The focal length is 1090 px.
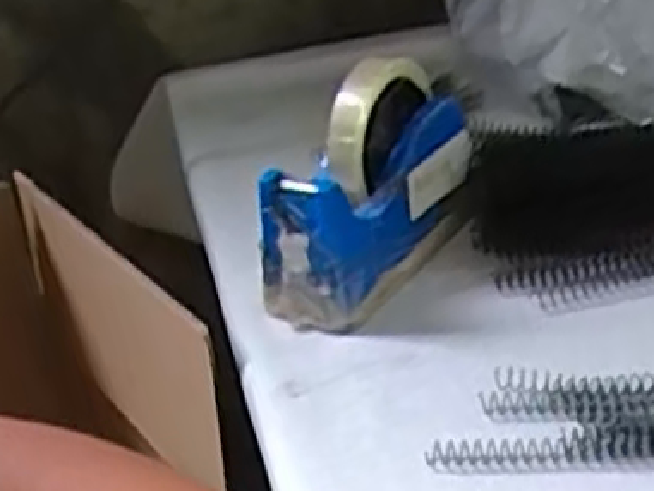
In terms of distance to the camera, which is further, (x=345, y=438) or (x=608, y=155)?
(x=608, y=155)

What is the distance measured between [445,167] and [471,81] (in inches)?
7.63

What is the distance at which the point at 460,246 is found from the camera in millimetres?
670

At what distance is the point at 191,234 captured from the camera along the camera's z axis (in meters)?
1.076

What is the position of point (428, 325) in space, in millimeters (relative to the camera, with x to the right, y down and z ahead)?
(58, 45, 614)

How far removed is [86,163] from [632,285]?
2.322ft

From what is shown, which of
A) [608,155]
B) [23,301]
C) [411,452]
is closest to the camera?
[411,452]

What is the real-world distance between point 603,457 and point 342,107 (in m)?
0.240

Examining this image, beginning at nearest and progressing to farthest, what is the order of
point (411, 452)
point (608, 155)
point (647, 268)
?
point (411, 452)
point (647, 268)
point (608, 155)

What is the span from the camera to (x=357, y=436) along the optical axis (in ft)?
1.726

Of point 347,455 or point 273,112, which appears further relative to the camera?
point 273,112

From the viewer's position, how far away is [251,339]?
2.038 ft

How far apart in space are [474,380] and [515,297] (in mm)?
90

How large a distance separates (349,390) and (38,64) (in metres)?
0.652

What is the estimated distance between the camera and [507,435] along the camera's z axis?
51.2cm

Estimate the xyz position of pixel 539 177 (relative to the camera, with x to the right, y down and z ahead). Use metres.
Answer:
(0.132, -0.042, 0.674)

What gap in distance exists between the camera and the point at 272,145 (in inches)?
32.86

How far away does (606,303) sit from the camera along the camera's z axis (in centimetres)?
60.7

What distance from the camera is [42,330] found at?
844 mm

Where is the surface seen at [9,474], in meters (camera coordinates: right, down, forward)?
(-0.091, 0.066, 0.316)

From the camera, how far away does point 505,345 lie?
0.571 meters

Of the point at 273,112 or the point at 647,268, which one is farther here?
the point at 273,112

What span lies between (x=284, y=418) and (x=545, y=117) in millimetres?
332
